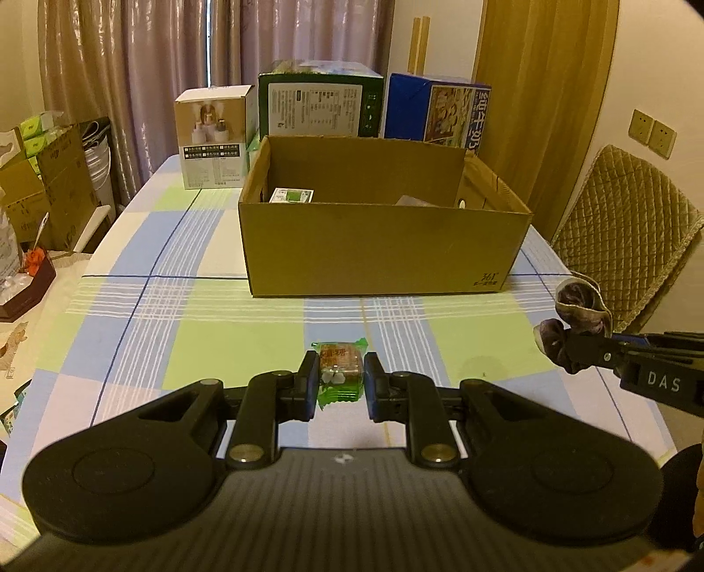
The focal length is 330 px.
- Guess how far point column 358, row 159 is from the lens. Use a full sentence.
- Measured from the camera, point column 358, row 159 is 49.6 centimeters away.
- From this vantage point, how far off is point column 254, row 535? Use a full sentence.
- The range from the camera to point column 254, row 535 is 3.8 centimeters.
- Estimate how far from the lens point column 118, row 115 is. Use a full sentence.
- In camera coordinates, point column 118, row 115 has a depth of 115.5 centimeters.
- If you measured straight from point column 254, row 535 to point column 364, row 323 with a ruler, what would you get? Use a full sentence.
- Point column 364, row 323 lies at a distance from point column 254, row 535 of about 33.9 centimeters.
- Figure out whether point column 467, row 135 or point column 560, row 340 is nearer the camera. Use a full sentence.
- Of the two, point column 560, row 340 and point column 467, row 135, the one nearest the camera is point column 560, row 340.
- Next, the distance between point column 474, row 275 and point column 560, row 340. Use a full sentence.
- Measured in 3D, the distance from point column 474, row 275 to point column 560, row 340 is 21.3 centimeters.
- What's the distance from my viewpoint to point column 474, row 275? Use a full sentence.
- Relative to the camera, point column 474, row 275 sits at a depth of 40.0 centimeters.
